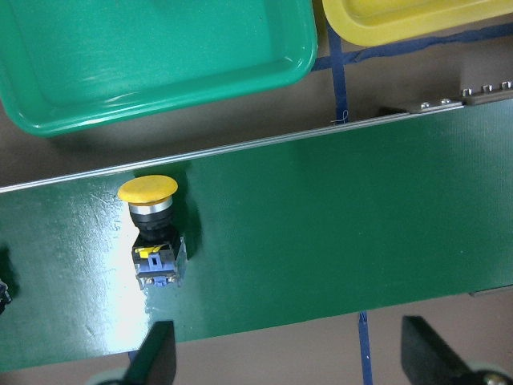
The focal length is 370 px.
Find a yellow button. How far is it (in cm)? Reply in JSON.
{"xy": [145, 190], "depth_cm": 24.6}
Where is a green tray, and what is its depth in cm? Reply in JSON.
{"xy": [84, 64], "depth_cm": 30.7}
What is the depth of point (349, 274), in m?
0.29
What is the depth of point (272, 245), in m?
0.28
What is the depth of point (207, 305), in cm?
29.5
